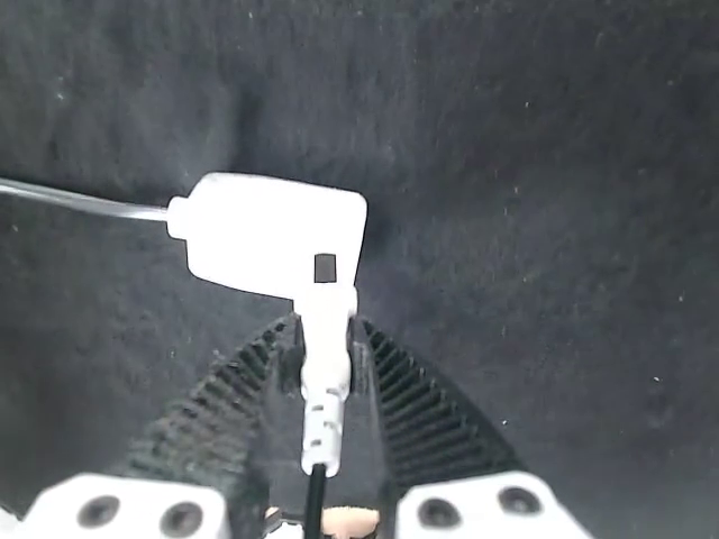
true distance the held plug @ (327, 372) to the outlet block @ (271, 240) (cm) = 4.4
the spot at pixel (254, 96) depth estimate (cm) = 13.7
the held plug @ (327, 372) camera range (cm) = 11.9
